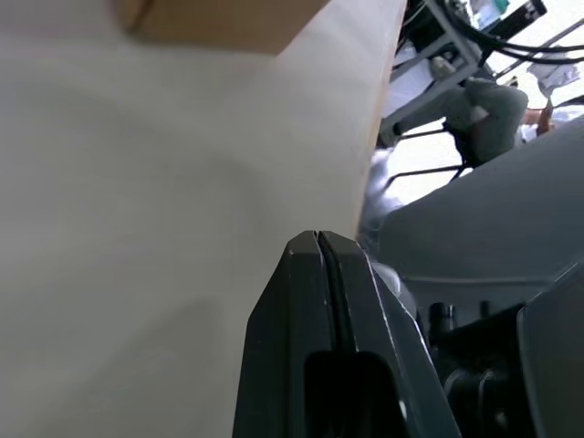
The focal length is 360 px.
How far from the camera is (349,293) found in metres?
0.066

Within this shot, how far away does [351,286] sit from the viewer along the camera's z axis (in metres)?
0.068

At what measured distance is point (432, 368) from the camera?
0.203 feet

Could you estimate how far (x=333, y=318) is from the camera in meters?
0.061

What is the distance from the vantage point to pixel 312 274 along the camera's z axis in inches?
2.78

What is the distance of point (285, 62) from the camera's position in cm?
19.2

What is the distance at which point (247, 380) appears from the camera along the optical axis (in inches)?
2.35

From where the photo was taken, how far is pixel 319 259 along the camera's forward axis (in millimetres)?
75

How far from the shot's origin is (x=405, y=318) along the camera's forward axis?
6.6 cm
